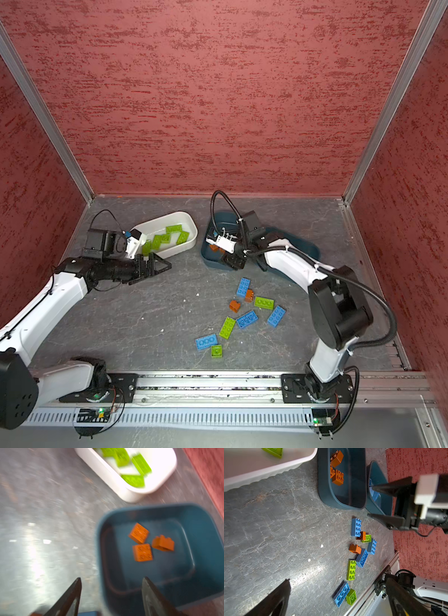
Operator question: is the blue brick seen at 374,495 to the gripper's left in this view? (Y/N) N.
Moving forward 90 centimetres along where it's aimed, does the hand stay short of the blue brick seen at 374,495? (Y/N) N.
image from the wrist: is it up or down to get on the blue brick seen at 374,495 Up.
